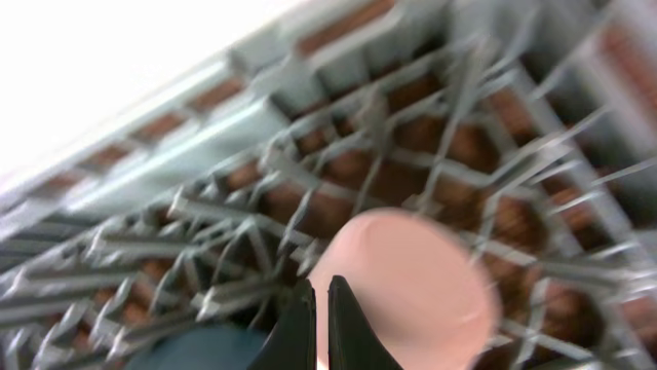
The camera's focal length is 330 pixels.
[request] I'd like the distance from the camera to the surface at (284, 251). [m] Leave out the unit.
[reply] 0.230
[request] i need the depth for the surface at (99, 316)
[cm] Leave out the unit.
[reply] 25.6
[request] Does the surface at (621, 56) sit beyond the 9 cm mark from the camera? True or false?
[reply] True
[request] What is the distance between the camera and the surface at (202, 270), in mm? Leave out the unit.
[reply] 244
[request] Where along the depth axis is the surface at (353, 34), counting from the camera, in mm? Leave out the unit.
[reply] 198
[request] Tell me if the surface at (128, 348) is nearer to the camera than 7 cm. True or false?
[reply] False
